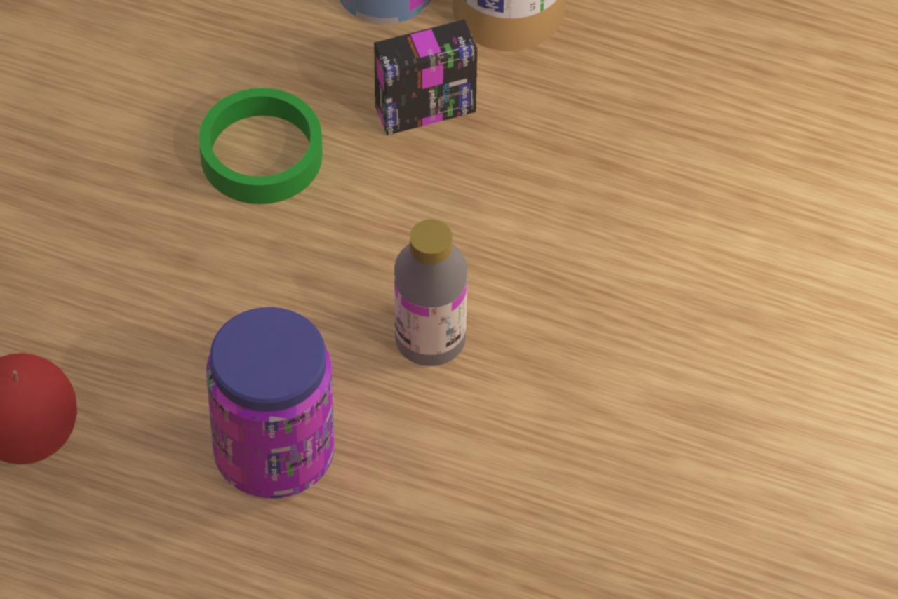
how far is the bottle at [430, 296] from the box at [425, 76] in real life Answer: 0.22 meters.
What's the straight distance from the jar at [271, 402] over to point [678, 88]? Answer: 0.49 meters.
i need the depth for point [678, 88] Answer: 2.71 meters.
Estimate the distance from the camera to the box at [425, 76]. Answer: 2.64 meters.
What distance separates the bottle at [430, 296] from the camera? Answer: 2.49 meters.
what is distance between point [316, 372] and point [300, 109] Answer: 0.33 meters.
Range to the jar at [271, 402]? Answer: 2.40 meters.
